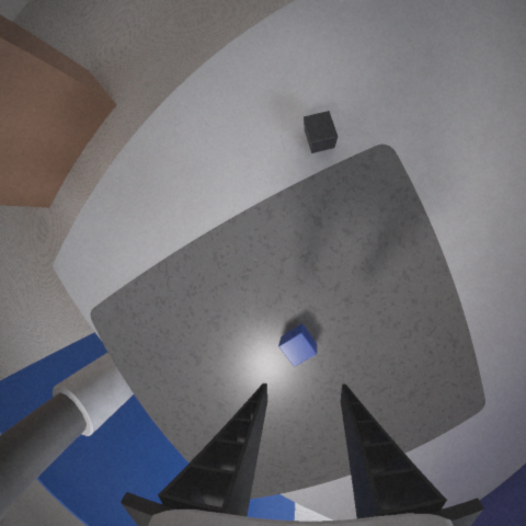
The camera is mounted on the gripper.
Input: How far am I from the block at (320,132), measured at the fingertips? Round it.
Output: About 19 centimetres
Input: How far am I from the block at (298,345), measured at the fingertips? Round it.
Output: About 7 centimetres
Input: How far am I from point (341,420), measured at the fingertips? Round it.
Output: About 14 centimetres
